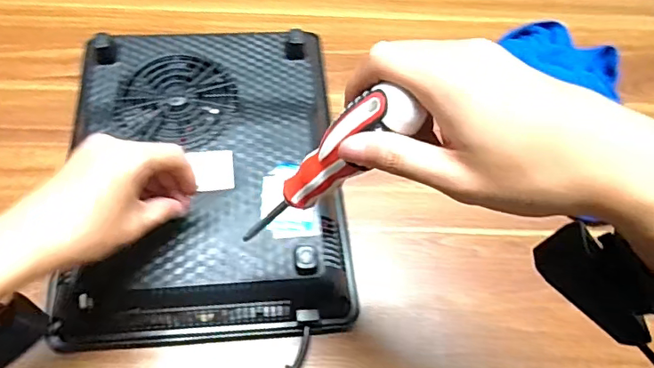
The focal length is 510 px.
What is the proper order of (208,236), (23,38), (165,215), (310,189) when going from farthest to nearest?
(23,38) > (208,236) > (165,215) > (310,189)

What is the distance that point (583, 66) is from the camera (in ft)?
2.003

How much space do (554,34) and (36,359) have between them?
0.649 m

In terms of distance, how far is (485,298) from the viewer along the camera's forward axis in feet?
1.628

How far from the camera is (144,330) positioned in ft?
1.467

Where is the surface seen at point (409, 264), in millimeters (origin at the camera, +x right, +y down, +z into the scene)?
(80, 79, 512)

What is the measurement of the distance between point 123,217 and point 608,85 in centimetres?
56.0

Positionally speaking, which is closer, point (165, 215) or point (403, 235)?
point (165, 215)

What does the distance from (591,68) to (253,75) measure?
403 millimetres

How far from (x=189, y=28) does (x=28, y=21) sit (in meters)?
0.194

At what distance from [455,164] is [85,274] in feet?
1.133

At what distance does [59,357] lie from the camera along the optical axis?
0.432 meters

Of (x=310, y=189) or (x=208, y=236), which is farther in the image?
(x=208, y=236)

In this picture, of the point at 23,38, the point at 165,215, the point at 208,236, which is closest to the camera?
the point at 165,215

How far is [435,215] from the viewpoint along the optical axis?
51.7 cm

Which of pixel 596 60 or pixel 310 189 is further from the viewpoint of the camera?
pixel 596 60

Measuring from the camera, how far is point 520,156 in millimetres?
229

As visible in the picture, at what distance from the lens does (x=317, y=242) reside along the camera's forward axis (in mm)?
444

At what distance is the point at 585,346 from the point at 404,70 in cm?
36.4

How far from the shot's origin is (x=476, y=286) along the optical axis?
0.500 metres

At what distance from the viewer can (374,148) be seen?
0.249 metres

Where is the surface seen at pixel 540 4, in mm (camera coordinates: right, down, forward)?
(292, -246, 709)

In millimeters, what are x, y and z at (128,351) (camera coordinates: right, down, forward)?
(-174, 146, 441)
